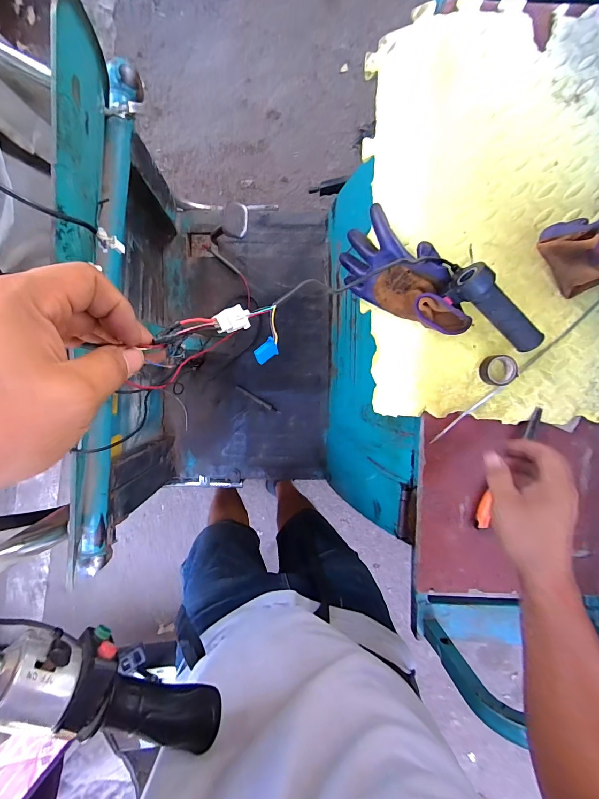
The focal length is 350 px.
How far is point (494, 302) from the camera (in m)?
0.456
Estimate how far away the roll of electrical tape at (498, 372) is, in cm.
50.4
